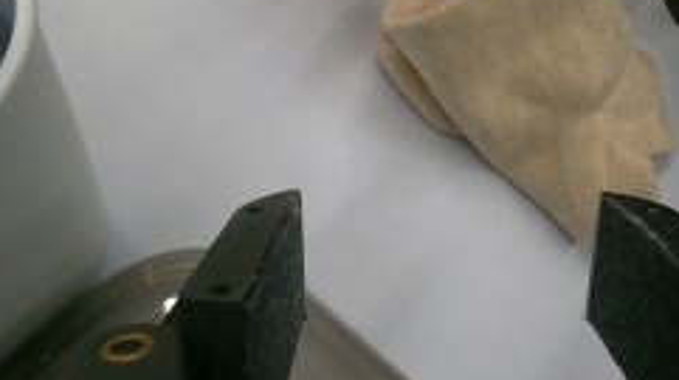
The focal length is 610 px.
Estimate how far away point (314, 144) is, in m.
0.18
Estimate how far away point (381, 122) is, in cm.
18.9
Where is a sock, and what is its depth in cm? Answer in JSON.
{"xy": [539, 74], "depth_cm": 16.8}
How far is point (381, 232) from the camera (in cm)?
17.3
